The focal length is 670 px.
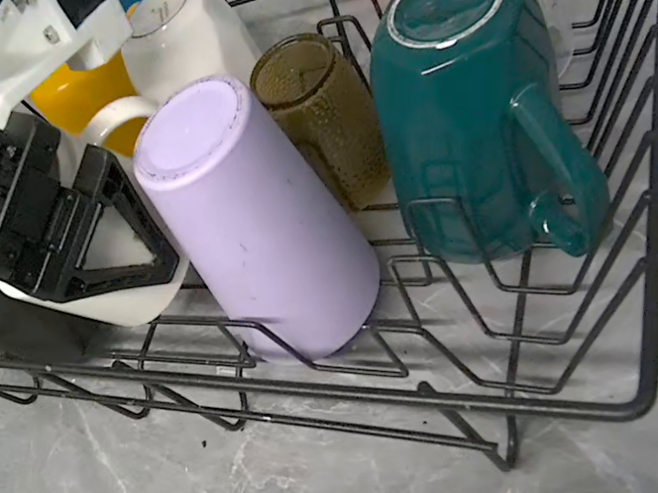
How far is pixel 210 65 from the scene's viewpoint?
1.301ft

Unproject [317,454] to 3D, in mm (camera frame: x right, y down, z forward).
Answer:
(-7, 107, 354)

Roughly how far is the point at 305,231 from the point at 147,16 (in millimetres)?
181

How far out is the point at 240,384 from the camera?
0.35 meters

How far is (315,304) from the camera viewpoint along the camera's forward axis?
0.33 meters

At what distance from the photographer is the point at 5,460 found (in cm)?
43.4

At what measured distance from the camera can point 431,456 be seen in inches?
13.07

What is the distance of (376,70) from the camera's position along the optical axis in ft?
1.00

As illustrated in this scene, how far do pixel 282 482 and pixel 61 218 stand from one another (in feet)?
0.58

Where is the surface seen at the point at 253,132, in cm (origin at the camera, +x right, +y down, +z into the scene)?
(-3.3, -4.3, 28.2)

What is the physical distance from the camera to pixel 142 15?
0.41m

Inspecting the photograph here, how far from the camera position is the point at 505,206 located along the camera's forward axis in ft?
1.07

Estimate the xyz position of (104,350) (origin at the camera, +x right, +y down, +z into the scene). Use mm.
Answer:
(-159, 70, 451)

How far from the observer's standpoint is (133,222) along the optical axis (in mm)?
309
